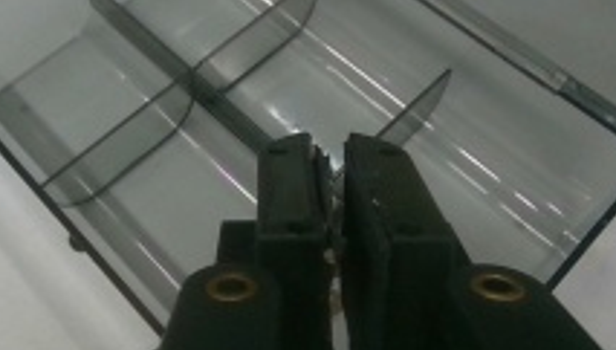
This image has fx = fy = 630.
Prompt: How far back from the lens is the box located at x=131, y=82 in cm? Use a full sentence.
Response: Seen from the camera, the box located at x=131, y=82 lies at a depth of 22.6 centimetres.

